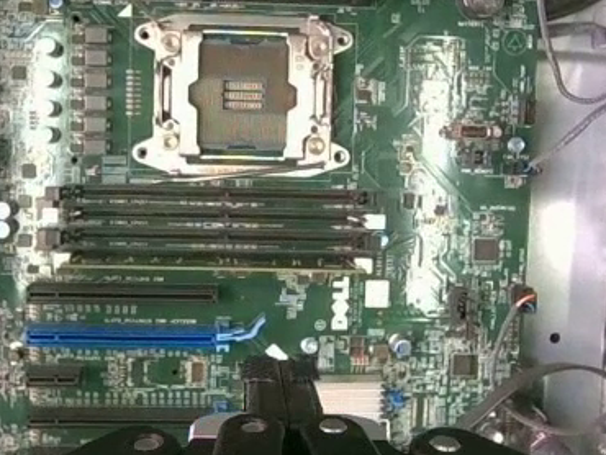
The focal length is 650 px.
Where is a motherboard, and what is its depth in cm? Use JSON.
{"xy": [221, 151], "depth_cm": 30.6}
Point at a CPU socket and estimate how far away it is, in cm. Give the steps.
Pixel: (244, 82)
Edges: (155, 95), (332, 97)
Size in the image = √((332 − 155)² + (97 − 95)²) = 177 px
Actual size ≈ 8.4 cm
Distance from the camera = focal length × actual size ÷ size in the image = 650 × 8.4 ÷ 177 = 30.8 cm
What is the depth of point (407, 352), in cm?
31.4
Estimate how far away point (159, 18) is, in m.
0.30
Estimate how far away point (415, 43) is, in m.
0.31
